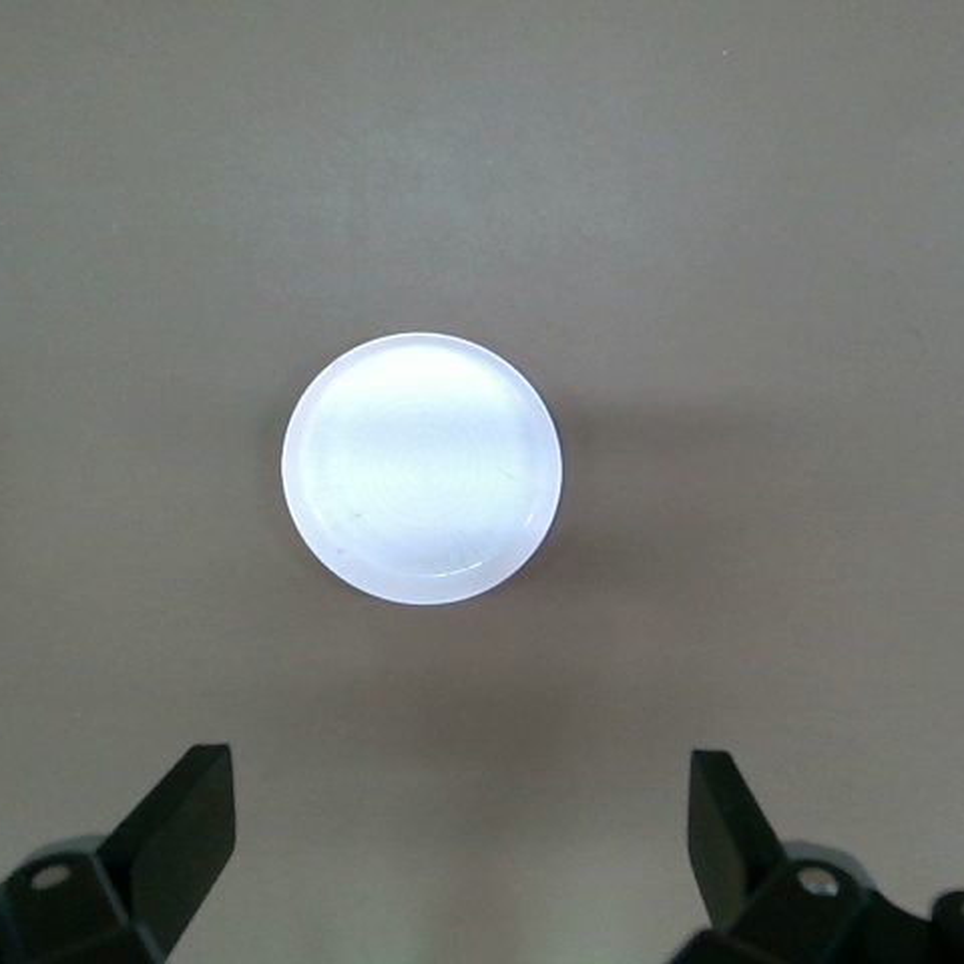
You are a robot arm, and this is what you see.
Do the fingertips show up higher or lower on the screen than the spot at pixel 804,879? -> The fingertips are higher in the image.
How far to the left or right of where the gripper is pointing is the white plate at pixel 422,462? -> The left/right displacement of the white plate at pixel 422,462 relative to the tool tip is 51 mm left.
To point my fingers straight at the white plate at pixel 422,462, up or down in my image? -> To point straight at the white plate at pixel 422,462, the robot's hand shifts in its camera picture up.
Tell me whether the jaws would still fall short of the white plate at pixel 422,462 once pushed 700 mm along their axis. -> nope
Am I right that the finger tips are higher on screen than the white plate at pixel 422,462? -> Nope.
